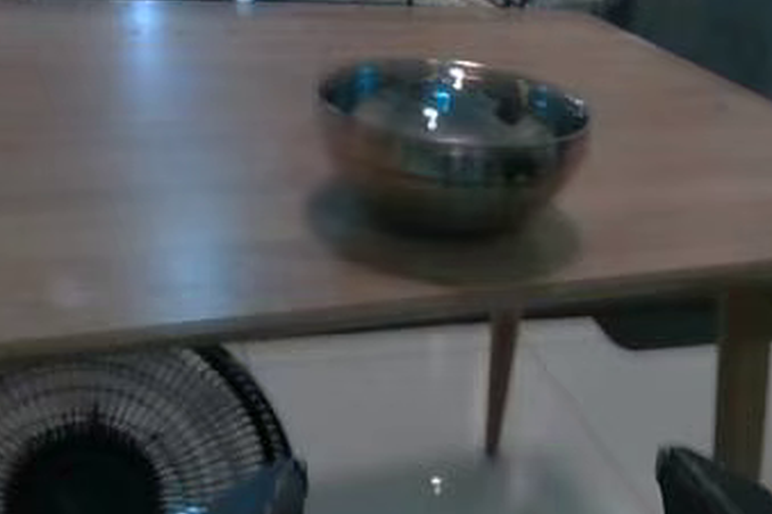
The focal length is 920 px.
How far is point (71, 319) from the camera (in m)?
0.43
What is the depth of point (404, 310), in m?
0.47
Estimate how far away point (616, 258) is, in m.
0.54
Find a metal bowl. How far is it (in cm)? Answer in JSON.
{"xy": [449, 144], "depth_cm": 48.5}
